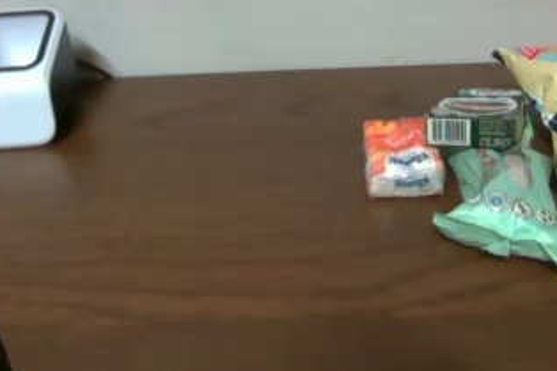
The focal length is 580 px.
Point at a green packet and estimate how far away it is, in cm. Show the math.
Location: (504, 222)
Endpoints: (438, 226), (551, 198)
Size in the image = sqrt((551 - 438)^2 + (226 - 198)^2) = 116 px
True size ≈ 7.2 cm
Depth = focal length * true size / size in the image = 580 * 7.2 / 116 = 36.0 cm
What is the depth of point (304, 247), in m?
0.374
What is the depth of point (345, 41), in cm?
59.8
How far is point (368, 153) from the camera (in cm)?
42.0
